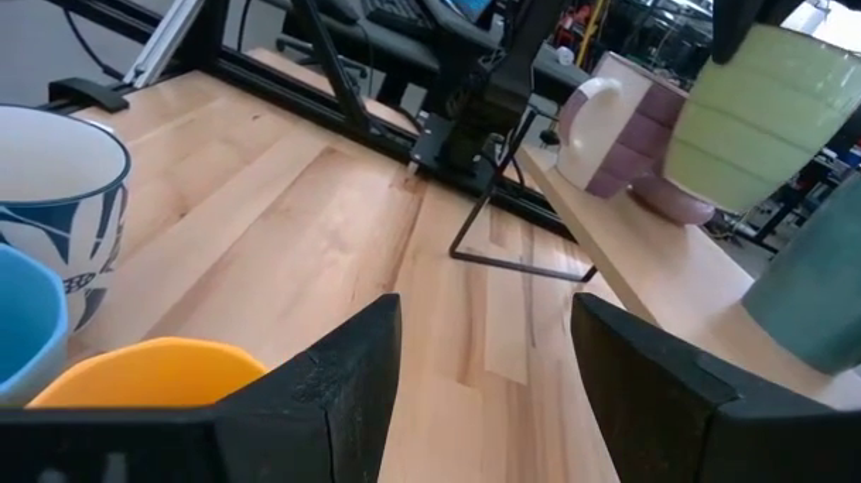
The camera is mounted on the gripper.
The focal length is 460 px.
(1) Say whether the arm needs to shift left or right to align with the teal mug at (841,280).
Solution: Right.
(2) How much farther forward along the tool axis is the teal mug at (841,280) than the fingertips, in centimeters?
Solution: 16.9 cm.
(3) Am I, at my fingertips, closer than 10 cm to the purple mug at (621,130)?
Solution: Nope.
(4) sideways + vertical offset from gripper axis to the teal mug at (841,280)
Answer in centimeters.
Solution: Right: 24.6 cm and down: 7.8 cm.
